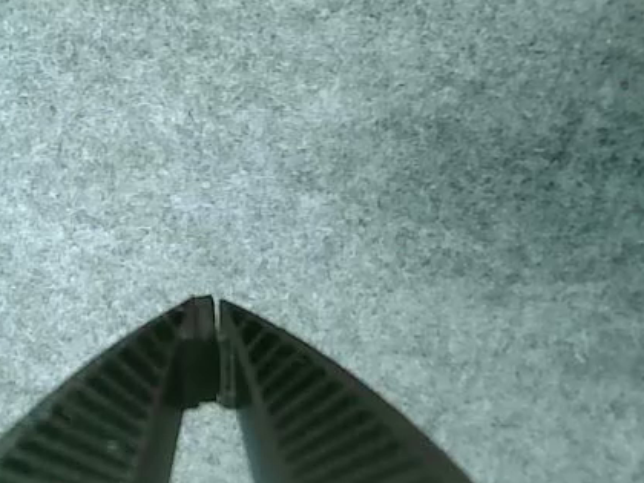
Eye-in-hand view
Tell me the distance from the viewpoint to the bare grey table at (x=230, y=59). Report lengths in centimeters. Reply in plain English. -> I'd estimate 20 centimetres.
Depth estimate for pixel (x=187, y=140), please. Report lengths in centimeters. Reply in plain English. -> Roughly 21 centimetres from the viewpoint.
Seen from the camera, which is farther off, pixel (x=603, y=158) or pixel (x=310, y=459)? Reply in plain English. -> Pixel (x=603, y=158) is further.
How far back from the lens is pixel (x=183, y=135), in centimeters? Reply in plain English. -> Depth: 21 centimetres.
What distance separates pixel (x=634, y=408) from the camera, in centimeters? Reply in plain English. -> Roughly 21 centimetres.
